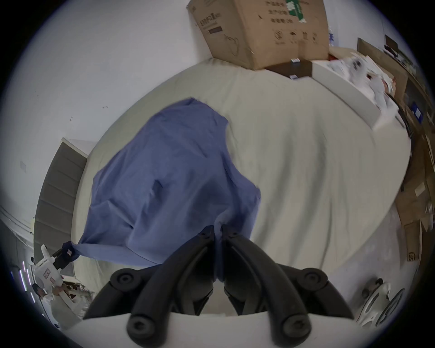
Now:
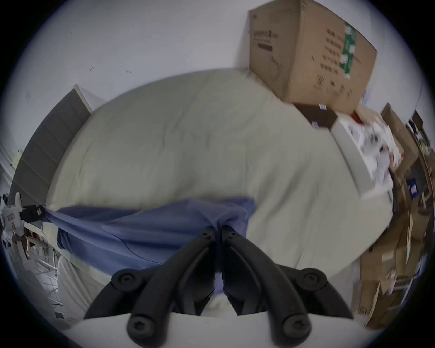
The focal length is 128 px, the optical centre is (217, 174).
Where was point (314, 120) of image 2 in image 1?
[291, 74]
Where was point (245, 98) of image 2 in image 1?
[215, 83]
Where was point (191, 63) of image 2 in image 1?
[158, 76]
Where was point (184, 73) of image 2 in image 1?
[155, 87]
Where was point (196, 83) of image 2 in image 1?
[167, 91]
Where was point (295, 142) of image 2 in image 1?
[279, 100]
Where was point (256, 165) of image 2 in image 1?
[243, 137]
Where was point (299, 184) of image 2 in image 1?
[299, 139]
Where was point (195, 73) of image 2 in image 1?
[165, 82]
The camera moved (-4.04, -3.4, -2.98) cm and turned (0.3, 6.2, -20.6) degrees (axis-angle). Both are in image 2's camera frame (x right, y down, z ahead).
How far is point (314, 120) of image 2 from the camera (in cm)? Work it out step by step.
Same point in image 1: (291, 74)
Lens distortion: too large to triangulate
Estimated depth ≈ 37.6 cm
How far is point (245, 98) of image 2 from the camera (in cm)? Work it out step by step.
Same point in image 1: (215, 83)
Lens distortion: too large to triangulate
Estimated depth ≈ 45.3 cm
